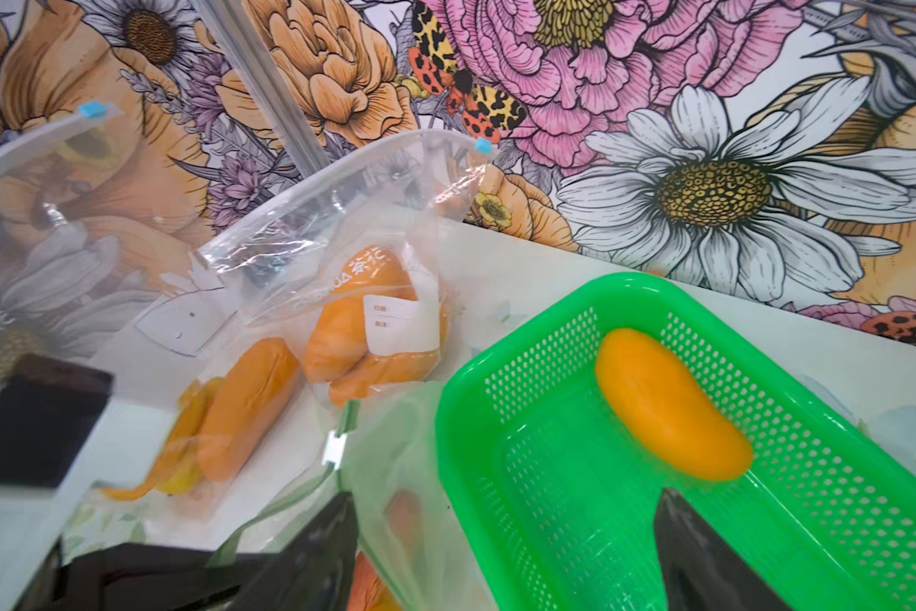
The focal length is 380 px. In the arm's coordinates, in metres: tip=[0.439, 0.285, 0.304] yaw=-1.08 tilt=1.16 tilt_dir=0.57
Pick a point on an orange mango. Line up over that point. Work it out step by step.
Orange mango: at (652, 392)
Spot straight below the gripper: (569, 591)
Offset right in the image ≈ 0.088 m
Offset up in the image ≈ 0.126 m
Image right, in the arm's axes = (cos(yaw), sin(yaw)) = (cos(-1.08), sin(-1.08)) = (0.471, -0.882)
Image up, in the arm's axes = (-sin(yaw), cos(yaw)) = (0.882, 0.471)
Move = offset right × image right + offset up × image up = 0.088 × (0.471, -0.882) + 0.126 × (0.882, 0.471) = (0.153, -0.018) m
New position = tip + move = (0.439, 0.285) + (0.153, -0.018) = (0.592, 0.267) m
Length of the move = √(0.153² + (-0.018)²) = 0.154 m
Lined up already (within 0.02 m)? 0.154 ≥ 0.02, so no
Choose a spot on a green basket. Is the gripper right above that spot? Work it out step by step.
Green basket: at (845, 534)
Spot straight below the gripper: (569, 591)
Offset right in the image ≈ 0.206 m
Offset up in the image ≈ 0.029 m
Image right, in the arm's axes = (cos(yaw), sin(yaw)) = (cos(-1.08), sin(-1.08)) = (0.471, -0.882)
Image up, in the arm's axes = (-sin(yaw), cos(yaw)) = (0.882, 0.471)
Move = offset right × image right + offset up × image up = 0.206 × (0.471, -0.882) + 0.029 × (0.882, 0.471) = (0.123, -0.168) m
New position = tip + move = (0.439, 0.285) + (0.123, -0.168) = (0.562, 0.117) m
Length of the move = √(0.123² + (-0.168)²) = 0.208 m
Lined up (within 0.02 m)? 0.208 ≥ 0.02, so no
